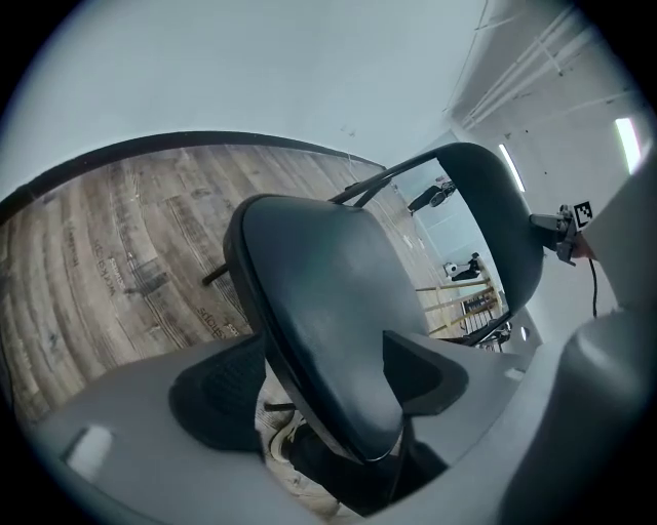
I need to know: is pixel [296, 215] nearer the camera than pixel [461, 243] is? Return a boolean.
True

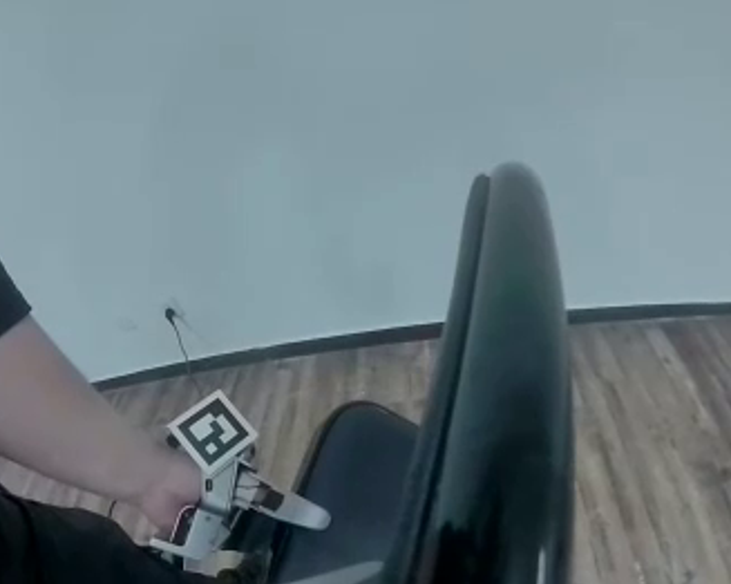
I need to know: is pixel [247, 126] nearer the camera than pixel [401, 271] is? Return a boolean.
True

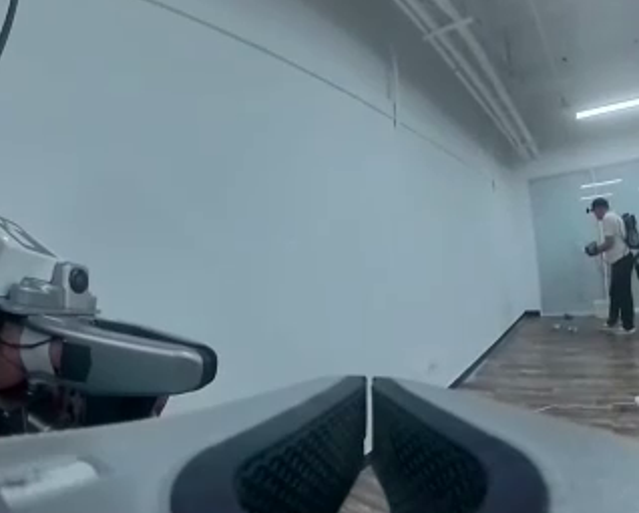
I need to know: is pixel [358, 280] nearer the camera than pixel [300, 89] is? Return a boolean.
False

